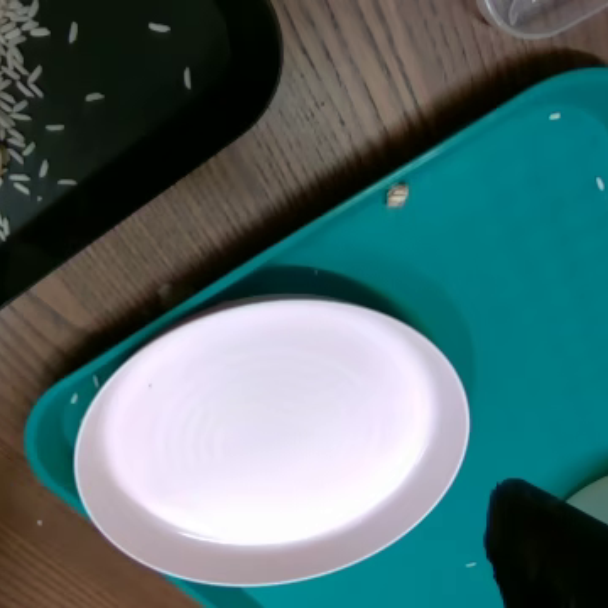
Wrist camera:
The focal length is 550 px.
* **required lateral move for the teal tray at x=499, y=262:** right
* **the teal tray at x=499, y=262 ahead of fingertips along the gripper's pointing direction (m):** 0.154
